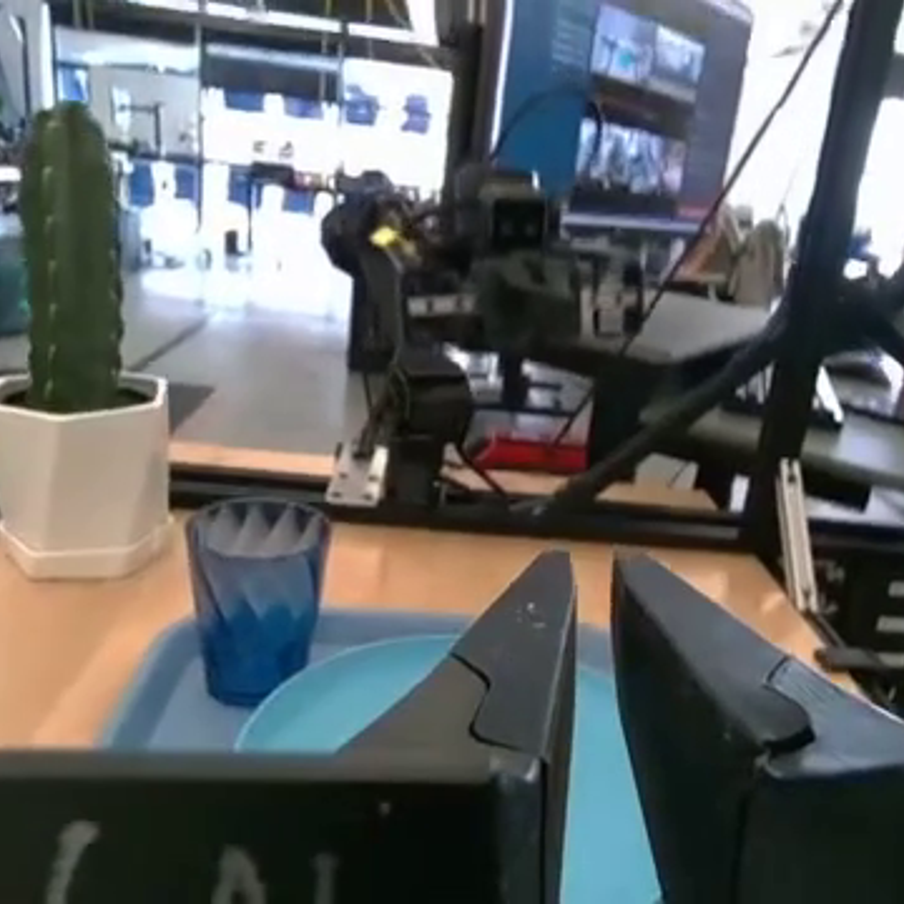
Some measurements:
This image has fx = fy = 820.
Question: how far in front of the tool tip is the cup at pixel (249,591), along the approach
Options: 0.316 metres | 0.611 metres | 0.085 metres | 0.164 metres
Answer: 0.316 metres

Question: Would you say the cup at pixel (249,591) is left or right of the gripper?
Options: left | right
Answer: left

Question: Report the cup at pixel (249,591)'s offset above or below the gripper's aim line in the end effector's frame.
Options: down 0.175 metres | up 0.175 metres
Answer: down 0.175 metres

